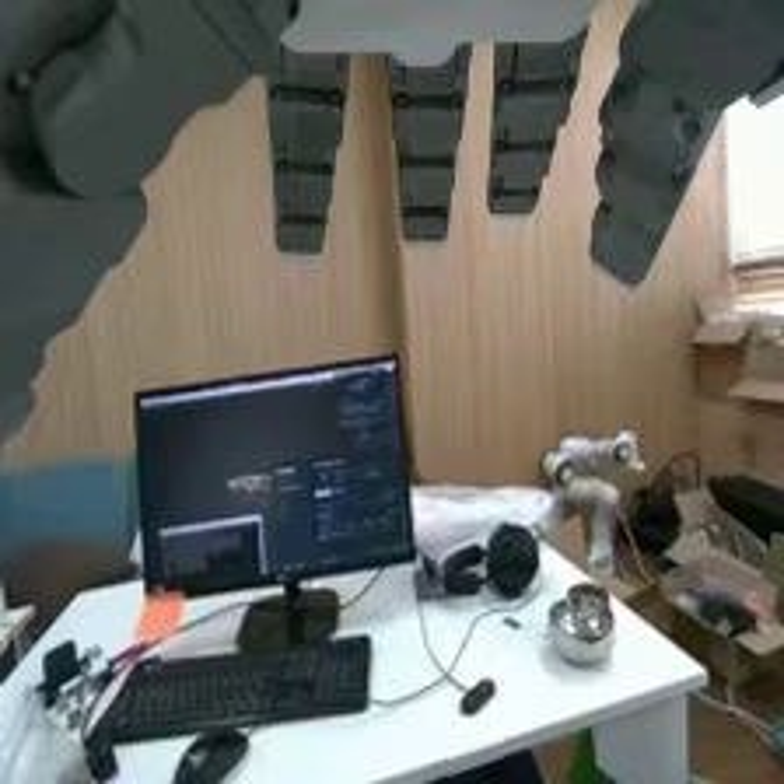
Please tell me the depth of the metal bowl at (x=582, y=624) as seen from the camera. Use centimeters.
The camera is 81.3 centimeters from the metal bowl at (x=582, y=624).
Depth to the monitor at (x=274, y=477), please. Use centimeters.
Approximately 97.5 centimeters.
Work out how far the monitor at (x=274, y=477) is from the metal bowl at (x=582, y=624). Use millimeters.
611 millimeters
